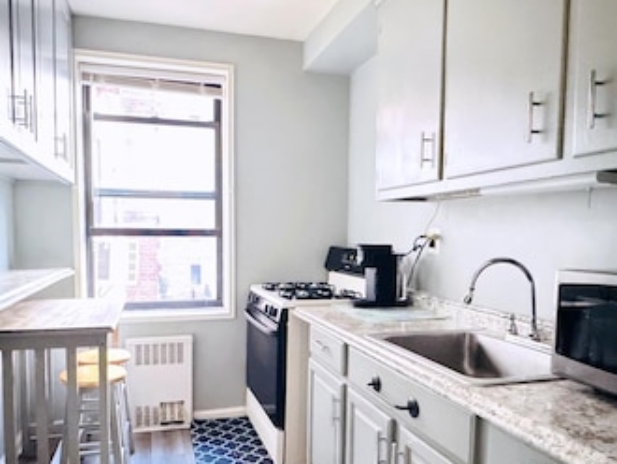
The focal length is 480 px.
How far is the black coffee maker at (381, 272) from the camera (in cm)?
248.4
